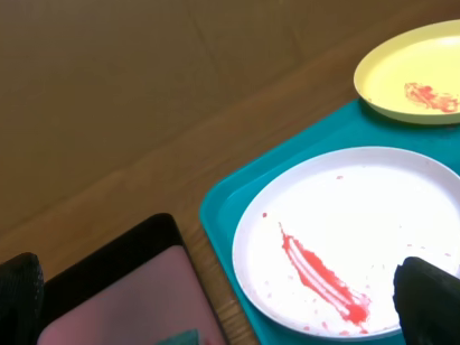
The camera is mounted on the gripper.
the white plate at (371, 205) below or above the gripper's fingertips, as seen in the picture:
above
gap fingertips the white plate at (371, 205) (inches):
10
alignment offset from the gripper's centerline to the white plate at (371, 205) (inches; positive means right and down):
[5, 4]
